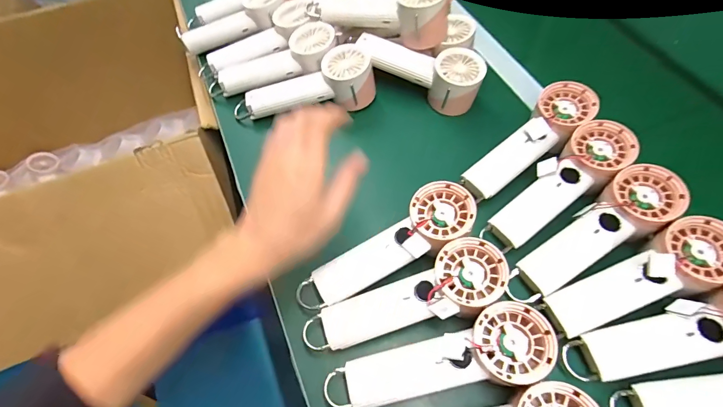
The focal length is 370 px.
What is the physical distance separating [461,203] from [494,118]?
0.606ft

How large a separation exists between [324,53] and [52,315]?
22.30 inches

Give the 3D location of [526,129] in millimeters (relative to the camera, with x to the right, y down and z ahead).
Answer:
(193, -87, 433)

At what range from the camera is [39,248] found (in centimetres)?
52.8

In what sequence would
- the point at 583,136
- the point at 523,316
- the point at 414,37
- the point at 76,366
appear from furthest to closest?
the point at 414,37 → the point at 583,136 → the point at 523,316 → the point at 76,366

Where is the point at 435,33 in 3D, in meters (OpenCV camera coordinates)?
(0.095, -0.219, 0.477)

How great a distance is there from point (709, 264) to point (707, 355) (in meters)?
0.078

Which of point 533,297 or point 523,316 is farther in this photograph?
point 533,297

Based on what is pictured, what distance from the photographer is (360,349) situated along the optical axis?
0.344 metres

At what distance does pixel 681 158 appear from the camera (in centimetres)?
84.6

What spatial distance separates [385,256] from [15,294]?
55.4 cm

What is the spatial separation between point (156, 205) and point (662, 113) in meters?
1.119

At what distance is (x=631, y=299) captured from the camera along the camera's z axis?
340 millimetres

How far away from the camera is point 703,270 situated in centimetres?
33.0

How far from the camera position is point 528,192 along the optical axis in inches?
16.11

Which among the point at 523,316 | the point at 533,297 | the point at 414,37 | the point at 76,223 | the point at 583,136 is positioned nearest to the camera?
the point at 523,316

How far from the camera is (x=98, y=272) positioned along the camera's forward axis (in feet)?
1.902

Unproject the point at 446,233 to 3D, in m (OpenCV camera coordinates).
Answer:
(0.083, 0.029, 0.361)

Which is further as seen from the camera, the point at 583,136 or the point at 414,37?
the point at 414,37

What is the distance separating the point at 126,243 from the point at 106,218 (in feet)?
0.165

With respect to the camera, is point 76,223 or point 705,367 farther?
point 76,223

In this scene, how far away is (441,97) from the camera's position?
0.482 meters

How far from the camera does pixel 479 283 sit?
335 millimetres
